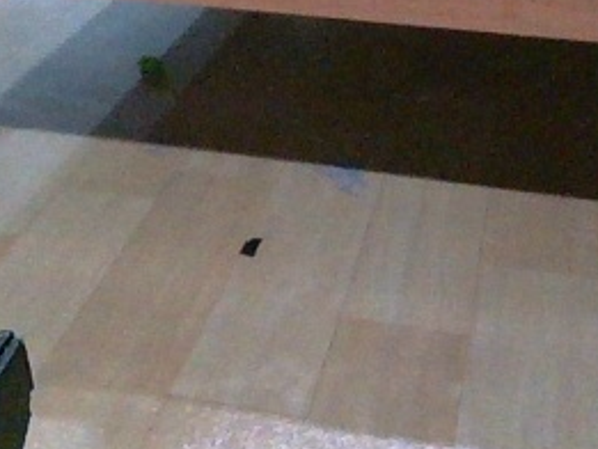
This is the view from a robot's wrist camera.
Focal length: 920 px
> Tell me the distance from the camera to point (42, 324).
92.5 centimetres
> Could you estimate how far point (583, 408) is from the camera?
81.4 centimetres
> Between point (349, 1) and point (530, 445), what's closest to the camera?
point (530, 445)
> What's the z-distance of point (8, 388) from the camera?
9.7 centimetres
> How far off is point (411, 388) from whoever took this picture?
84.5 centimetres
> Compute the depth of point (161, 392) in camera coordinates.
84.6 centimetres
